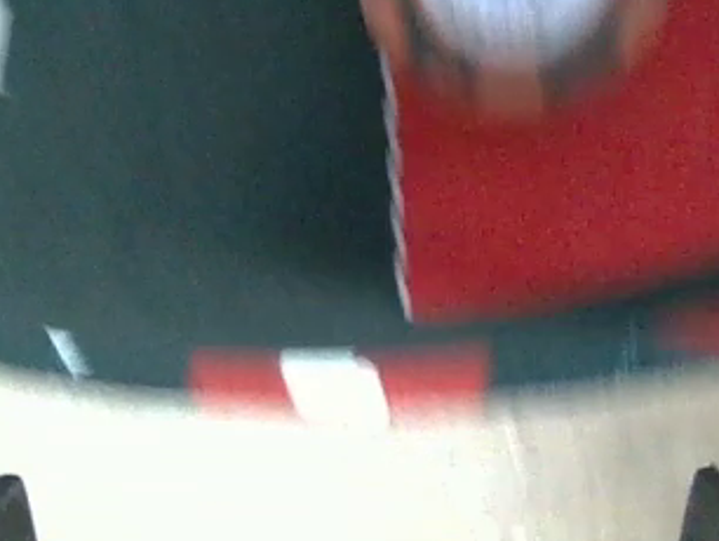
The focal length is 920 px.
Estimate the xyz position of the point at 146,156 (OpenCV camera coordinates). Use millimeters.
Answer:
(-32, -17, 137)

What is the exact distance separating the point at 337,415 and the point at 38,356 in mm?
49

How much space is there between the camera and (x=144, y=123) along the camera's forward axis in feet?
0.447

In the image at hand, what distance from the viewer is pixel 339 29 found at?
0.131 m

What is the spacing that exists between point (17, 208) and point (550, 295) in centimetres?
8.3

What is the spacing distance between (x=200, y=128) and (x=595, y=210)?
60 mm

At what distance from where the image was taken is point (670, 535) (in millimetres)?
154

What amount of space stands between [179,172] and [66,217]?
1.9cm

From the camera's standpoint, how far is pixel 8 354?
5.81 inches

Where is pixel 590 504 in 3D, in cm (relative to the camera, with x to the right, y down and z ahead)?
(3.8, 3.8, 15.3)

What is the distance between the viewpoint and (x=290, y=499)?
155mm

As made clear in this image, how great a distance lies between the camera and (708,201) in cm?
13.5

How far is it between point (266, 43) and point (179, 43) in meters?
0.013

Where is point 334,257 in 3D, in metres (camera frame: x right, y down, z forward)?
(-0.004, -0.002, 0.141)

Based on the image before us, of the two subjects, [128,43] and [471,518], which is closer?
[128,43]

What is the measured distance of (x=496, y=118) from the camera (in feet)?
0.437

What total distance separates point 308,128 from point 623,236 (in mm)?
50

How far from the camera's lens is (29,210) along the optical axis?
5.54 inches

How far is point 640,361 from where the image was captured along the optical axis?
14.3 cm
